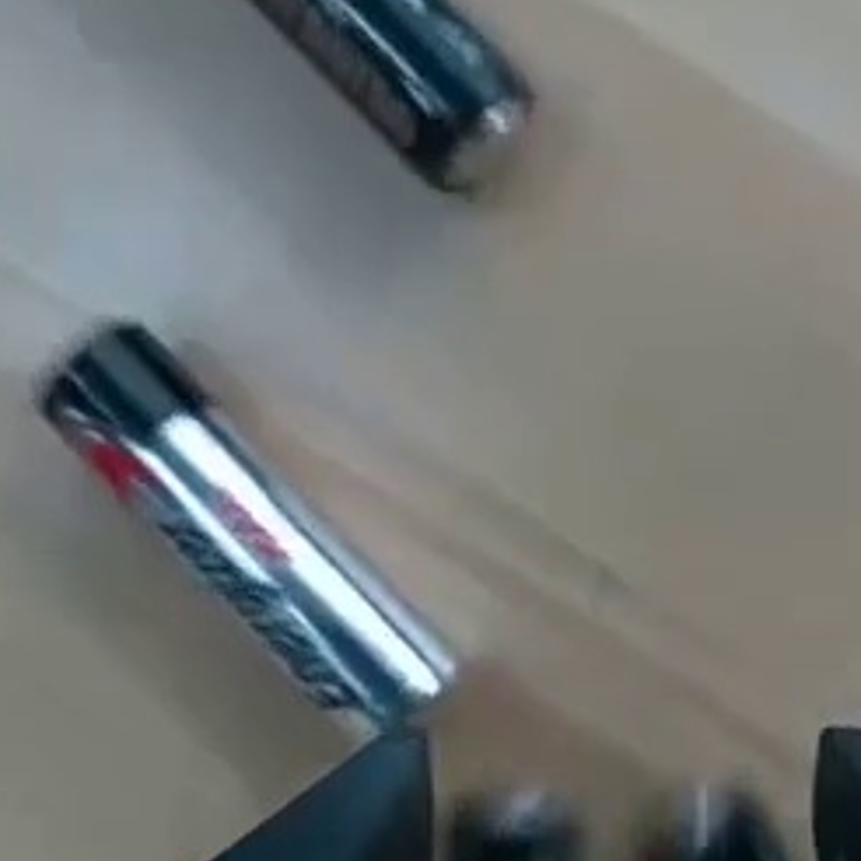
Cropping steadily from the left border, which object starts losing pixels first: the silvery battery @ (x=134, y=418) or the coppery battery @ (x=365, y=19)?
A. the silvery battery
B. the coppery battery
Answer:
A. the silvery battery
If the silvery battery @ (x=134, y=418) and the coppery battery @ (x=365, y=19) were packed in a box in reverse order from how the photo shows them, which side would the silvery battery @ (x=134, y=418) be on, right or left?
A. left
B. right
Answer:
B. right
